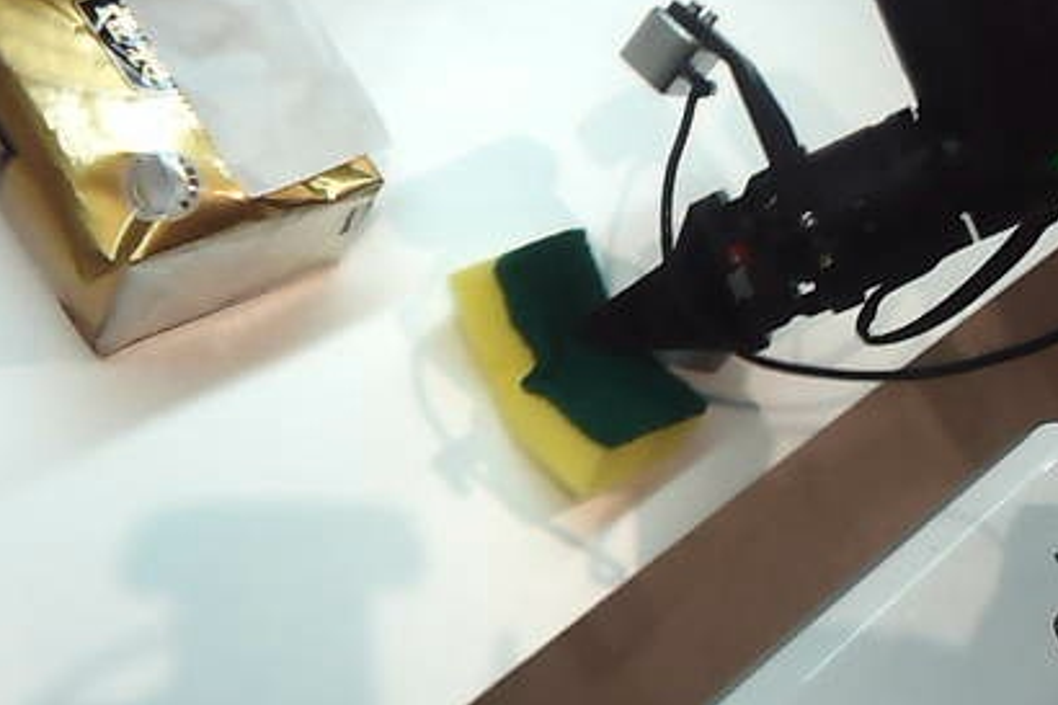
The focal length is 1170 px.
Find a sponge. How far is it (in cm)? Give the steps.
Pixel: (597, 411)
Opposite edges: (495, 259), (643, 467)
Size in the image = sqrt((643 - 495)^2 + (467 - 259)^2) = 255 px
Actual size: about 10.3 cm
Depth = focal length * actual size / size in the image = 1170 * 10.3 / 255 = 47.3 cm
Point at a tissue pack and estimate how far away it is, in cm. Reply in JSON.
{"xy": [58, 96], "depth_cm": 35.6}
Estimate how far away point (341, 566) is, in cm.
40.3
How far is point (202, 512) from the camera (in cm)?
38.7
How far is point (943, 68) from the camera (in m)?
0.393
